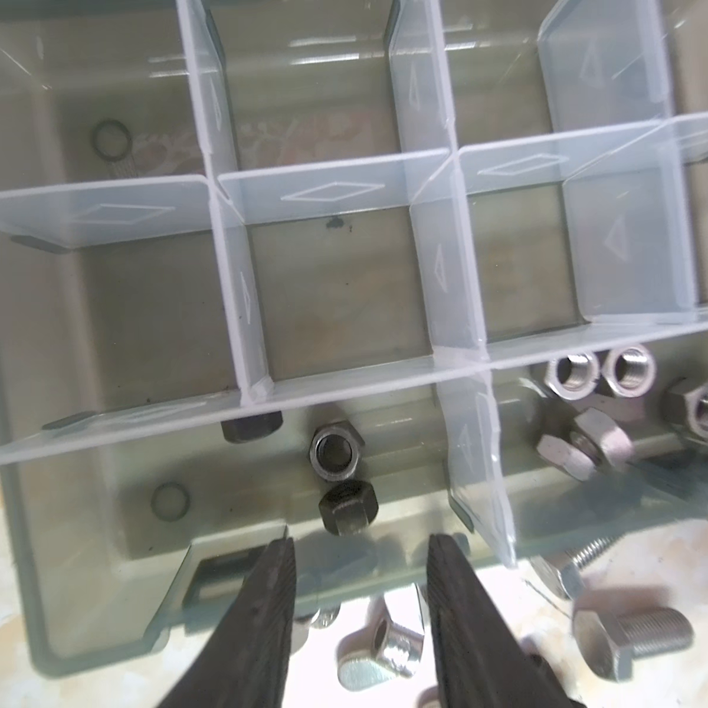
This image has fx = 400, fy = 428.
**Question:** How far must the jaws travel forward to reach the level of the small black hex nut seen at column 349, row 505?
A: 3.4 centimetres B: 4.8 centimetres
**Answer:** B

